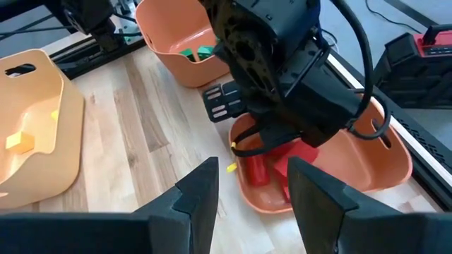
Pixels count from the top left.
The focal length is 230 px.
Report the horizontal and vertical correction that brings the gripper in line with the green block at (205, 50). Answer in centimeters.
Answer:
left: 6.1 centimetres, then up: 4.1 centimetres
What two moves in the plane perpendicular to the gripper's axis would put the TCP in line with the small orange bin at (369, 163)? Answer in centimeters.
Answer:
right: 20.0 centimetres, then down: 11.3 centimetres
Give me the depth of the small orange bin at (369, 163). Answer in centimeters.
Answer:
about 34.1 centimetres
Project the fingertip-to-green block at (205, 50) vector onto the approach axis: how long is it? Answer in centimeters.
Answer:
about 41.1 centimetres
